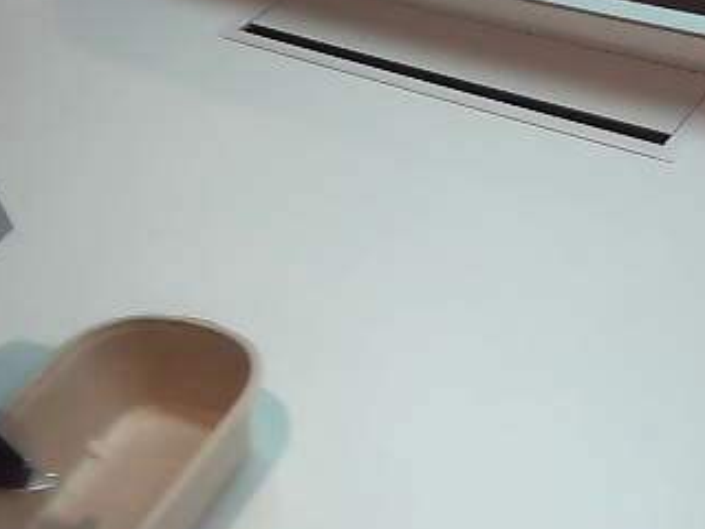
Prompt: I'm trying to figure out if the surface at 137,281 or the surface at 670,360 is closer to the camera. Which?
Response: The surface at 670,360.

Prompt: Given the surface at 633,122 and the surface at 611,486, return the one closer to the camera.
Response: The surface at 611,486.

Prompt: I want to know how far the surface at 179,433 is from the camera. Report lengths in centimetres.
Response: 51.0 cm.

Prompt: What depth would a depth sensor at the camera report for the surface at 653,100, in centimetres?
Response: 69.6 cm.

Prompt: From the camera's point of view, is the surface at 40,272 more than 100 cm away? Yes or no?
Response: No.

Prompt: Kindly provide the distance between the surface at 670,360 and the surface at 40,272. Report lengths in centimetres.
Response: 38.1 cm.

